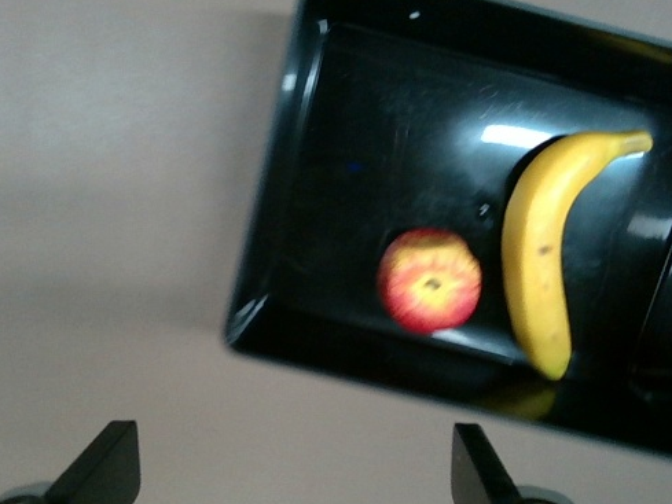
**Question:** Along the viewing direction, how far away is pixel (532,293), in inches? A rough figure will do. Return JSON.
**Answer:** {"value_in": 15}

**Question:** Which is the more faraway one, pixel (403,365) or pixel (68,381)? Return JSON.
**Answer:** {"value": "pixel (68,381)"}

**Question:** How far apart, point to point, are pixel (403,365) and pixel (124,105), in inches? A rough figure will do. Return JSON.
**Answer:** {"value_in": 11}

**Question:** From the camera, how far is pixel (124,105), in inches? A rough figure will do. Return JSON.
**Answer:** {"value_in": 16}

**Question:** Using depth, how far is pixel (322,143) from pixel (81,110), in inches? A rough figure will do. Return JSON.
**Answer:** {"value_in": 7}

